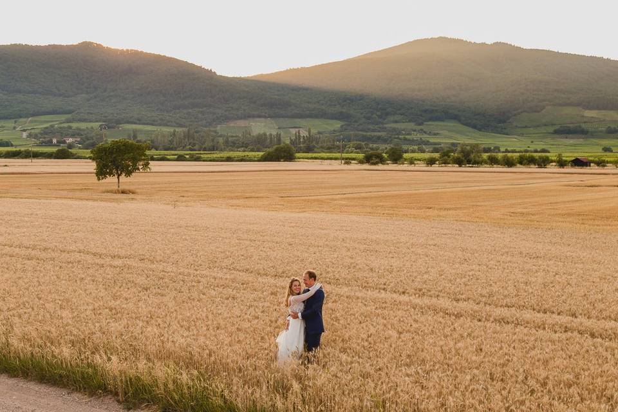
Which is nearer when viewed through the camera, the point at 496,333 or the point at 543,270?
the point at 496,333

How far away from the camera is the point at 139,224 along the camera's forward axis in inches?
1382

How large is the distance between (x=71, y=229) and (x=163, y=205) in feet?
64.6

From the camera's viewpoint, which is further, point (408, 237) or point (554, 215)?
point (554, 215)

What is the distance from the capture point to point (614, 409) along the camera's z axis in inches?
367

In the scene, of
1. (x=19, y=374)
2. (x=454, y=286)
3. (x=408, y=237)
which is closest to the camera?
(x=19, y=374)

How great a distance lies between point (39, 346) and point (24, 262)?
11504mm

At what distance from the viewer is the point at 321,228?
34.7m

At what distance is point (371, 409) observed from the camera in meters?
9.03

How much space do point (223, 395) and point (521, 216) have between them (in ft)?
131

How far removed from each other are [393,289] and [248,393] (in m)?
9.32

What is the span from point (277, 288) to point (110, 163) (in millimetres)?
55631

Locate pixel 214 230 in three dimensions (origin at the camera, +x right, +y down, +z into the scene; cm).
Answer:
(-568, 149, 3253)

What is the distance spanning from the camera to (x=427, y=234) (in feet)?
106

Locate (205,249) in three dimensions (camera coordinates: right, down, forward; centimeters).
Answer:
(-490, 205, 2544)

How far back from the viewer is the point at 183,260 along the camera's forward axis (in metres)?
22.7

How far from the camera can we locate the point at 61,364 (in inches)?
430

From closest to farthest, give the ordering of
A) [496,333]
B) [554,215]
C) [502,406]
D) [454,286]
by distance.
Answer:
1. [502,406]
2. [496,333]
3. [454,286]
4. [554,215]

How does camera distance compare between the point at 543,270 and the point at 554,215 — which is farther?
the point at 554,215

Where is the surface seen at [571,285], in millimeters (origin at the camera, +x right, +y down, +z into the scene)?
(9136, 2762, 18750)

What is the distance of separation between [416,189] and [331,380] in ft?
225

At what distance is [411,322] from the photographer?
1405 centimetres

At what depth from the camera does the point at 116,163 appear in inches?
2662
